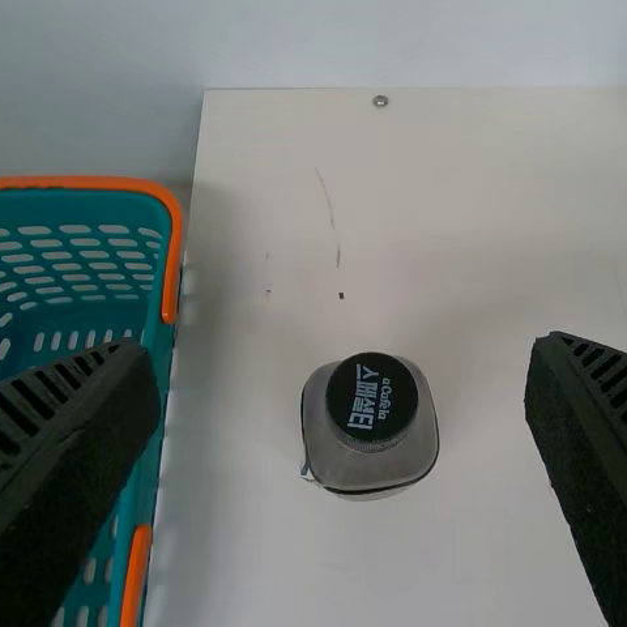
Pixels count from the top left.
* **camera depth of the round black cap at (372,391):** 21.0cm
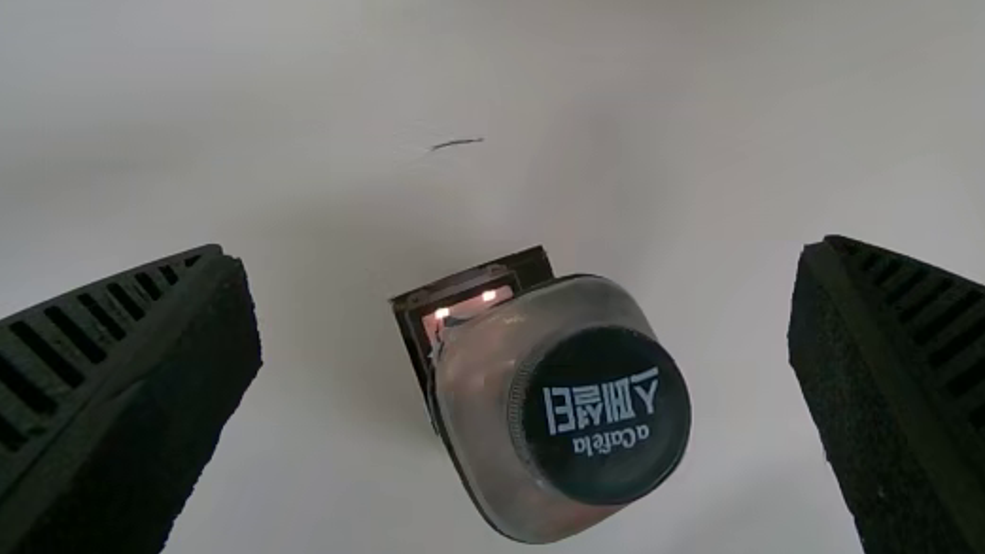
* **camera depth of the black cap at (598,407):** 15.0cm
